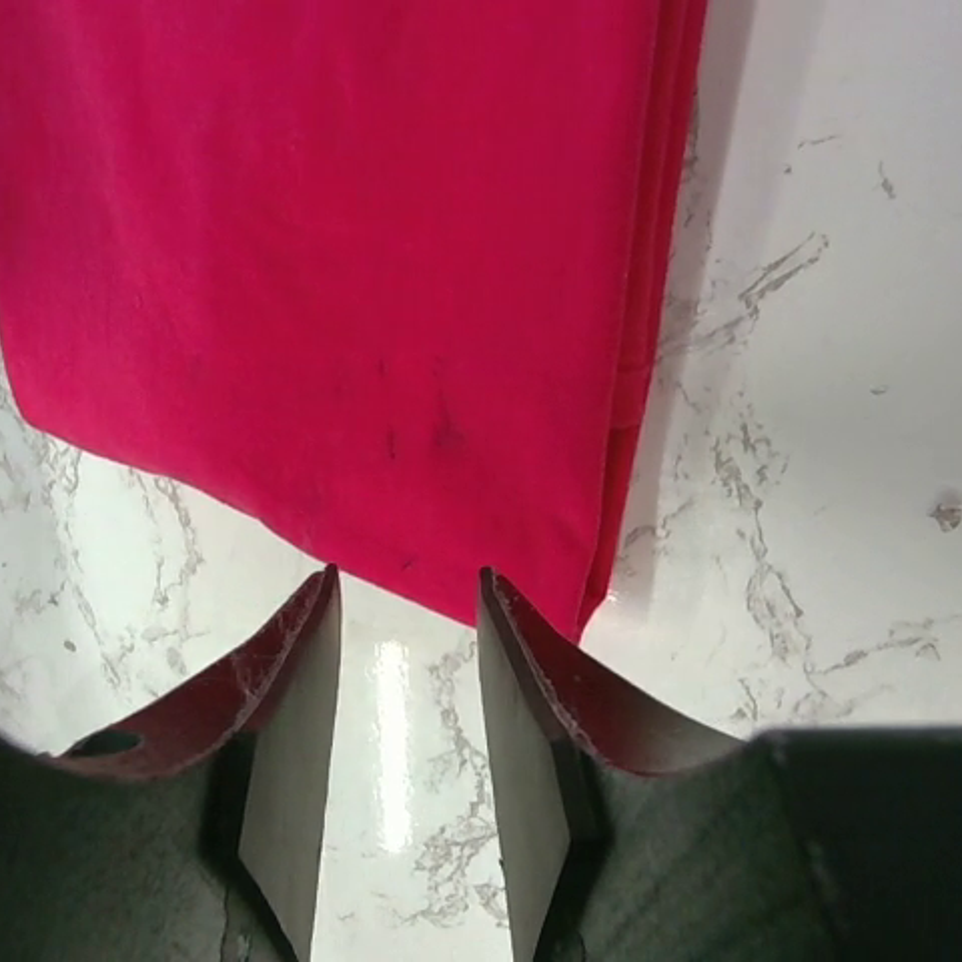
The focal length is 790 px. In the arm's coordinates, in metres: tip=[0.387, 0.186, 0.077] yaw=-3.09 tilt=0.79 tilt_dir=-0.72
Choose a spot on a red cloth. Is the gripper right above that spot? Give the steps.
Red cloth: pixel (329, 251)
Going straight down, the gripper lands at: (524, 516)
Offset right in the image ≈ -0.053 m
Offset up in the image ≈ 0.058 m
Image right, in the arm's axes = (cos(yaw), sin(yaw)) = (cos(-3.09), sin(-3.09)) = (-0.999, -0.052)
Image up, in the arm's axes = (-sin(yaw), cos(yaw)) = (0.052, -0.999)
Move = offset right · image right + offset up · image up = -0.053 · (-0.999, -0.052) + 0.058 · (0.052, -0.999) = (0.056, -0.055) m
Target = tip + move = (0.387, 0.186) + (0.056, -0.055) = (0.443, 0.131) m
Distance to move = √(0.056² + (-0.055)²) = 0.078 m
Lined up (within 0.02 m)? 0.078 ≥ 0.02, so no
